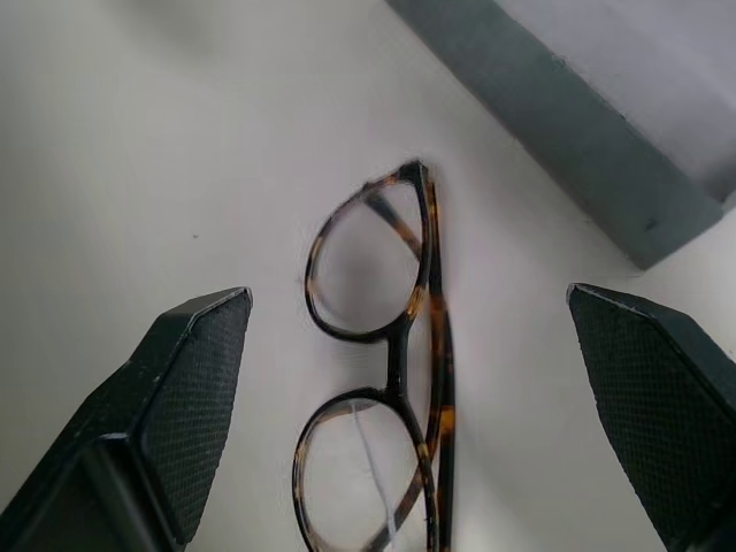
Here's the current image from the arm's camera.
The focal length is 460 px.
Question: How far is the spot at (373,27) from where the picture was taken in cm? Format: JSON
Answer: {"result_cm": 17.9}

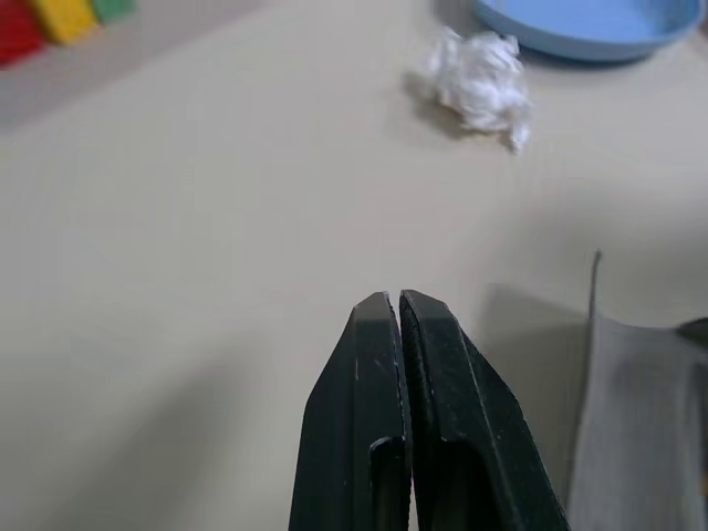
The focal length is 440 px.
Question: How far is the spot at (701,502) from where the picture was taken in cm? Format: JSON
Answer: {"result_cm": 15.0}

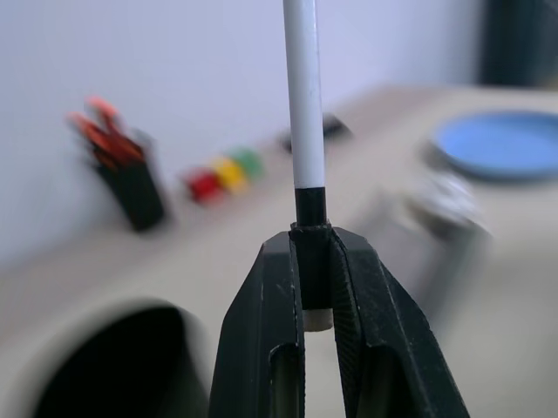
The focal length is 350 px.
Question: How far is the spot at (192,178) from where the picture was taken in cm? Format: JSON
Answer: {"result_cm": 57.1}

